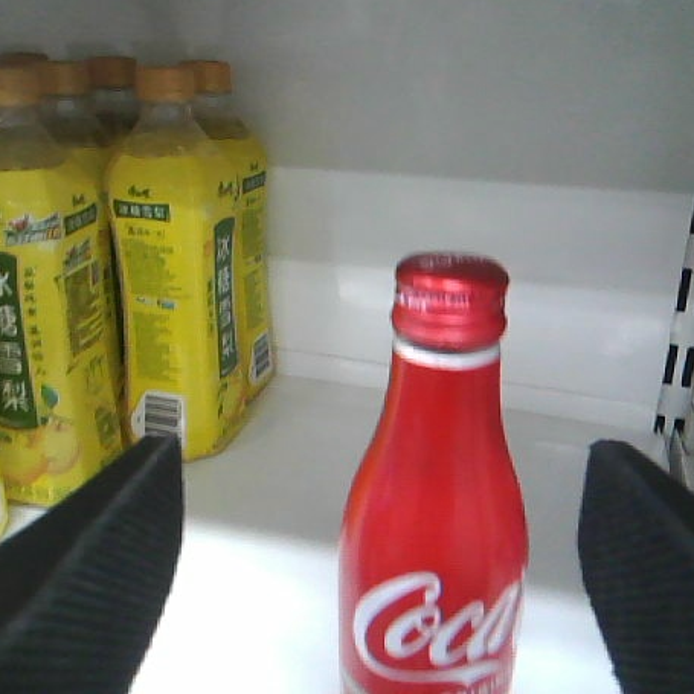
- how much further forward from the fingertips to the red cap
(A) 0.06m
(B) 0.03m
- A
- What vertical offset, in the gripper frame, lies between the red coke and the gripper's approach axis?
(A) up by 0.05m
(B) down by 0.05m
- B
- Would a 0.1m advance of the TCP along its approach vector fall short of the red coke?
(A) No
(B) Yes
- A
